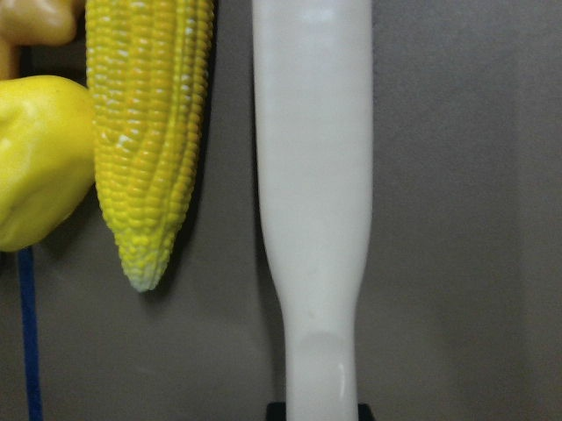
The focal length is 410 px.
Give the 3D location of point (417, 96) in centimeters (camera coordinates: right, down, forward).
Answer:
(6.0, -5.0, 18.1)

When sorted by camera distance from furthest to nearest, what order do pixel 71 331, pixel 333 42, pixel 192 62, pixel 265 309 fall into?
pixel 71 331 → pixel 265 309 → pixel 192 62 → pixel 333 42

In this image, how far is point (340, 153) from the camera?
0.109m

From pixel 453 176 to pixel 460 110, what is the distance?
29mm

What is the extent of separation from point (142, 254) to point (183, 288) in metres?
0.038

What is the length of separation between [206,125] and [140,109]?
4.3cm

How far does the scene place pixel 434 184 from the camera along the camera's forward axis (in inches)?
7.22

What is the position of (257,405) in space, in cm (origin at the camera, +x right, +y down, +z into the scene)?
(-1.3, 10.2, 21.1)

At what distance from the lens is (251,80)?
195 mm

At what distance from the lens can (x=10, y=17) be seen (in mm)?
178

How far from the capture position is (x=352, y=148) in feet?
0.362

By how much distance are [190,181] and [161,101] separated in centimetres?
3.9

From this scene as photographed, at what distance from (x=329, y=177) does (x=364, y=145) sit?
0.046 ft

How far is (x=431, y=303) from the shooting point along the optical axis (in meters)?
0.189

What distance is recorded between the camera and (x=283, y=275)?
115mm

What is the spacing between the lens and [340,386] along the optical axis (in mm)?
113

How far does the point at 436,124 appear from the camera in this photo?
0.592 ft

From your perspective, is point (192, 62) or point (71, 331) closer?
point (192, 62)

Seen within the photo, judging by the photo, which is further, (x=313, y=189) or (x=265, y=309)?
(x=265, y=309)

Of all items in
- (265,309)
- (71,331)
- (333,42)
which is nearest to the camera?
(333,42)

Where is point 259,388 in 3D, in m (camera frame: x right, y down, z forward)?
(-0.012, 0.093, 0.209)
